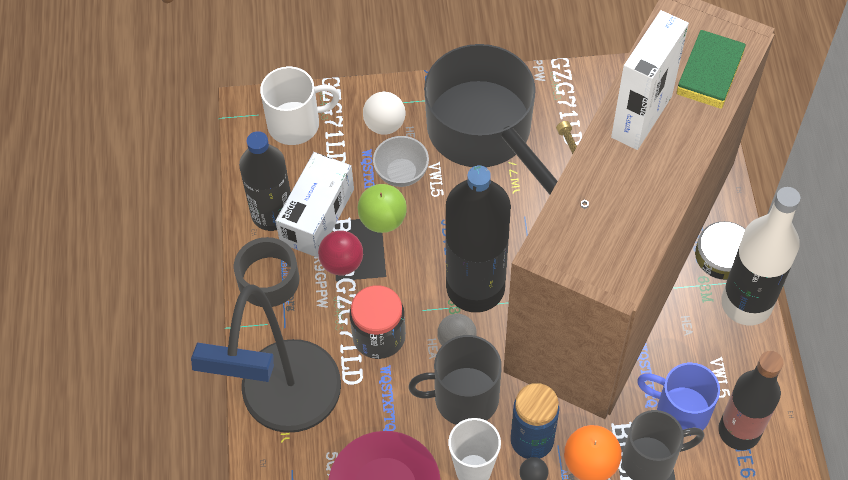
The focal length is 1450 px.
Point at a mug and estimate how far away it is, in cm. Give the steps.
Position in the image: (290, 96)
Opposite edges: (260, 89), (318, 121)
Span in the image = sqrt((318 - 260)**2 + (121 - 89)**2) = 66 px
True span ~ 10.2 cm
Depth = focal length * true span / span in the image = 1450 * 10.2 / 66 = 224.1 cm
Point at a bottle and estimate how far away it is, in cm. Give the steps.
Position in the image: (264, 180)
Opposite edges: (244, 185), (287, 176)
Span in the image = sqrt((287 - 244)**2 + (185 - 176)**2) = 44 px
True span ~ 6.3 cm
Depth = focal length * true span / span in the image = 1450 * 6.3 / 44 = 207.6 cm
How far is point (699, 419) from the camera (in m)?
1.988
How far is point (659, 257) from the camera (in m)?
1.805
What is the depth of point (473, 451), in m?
2.016
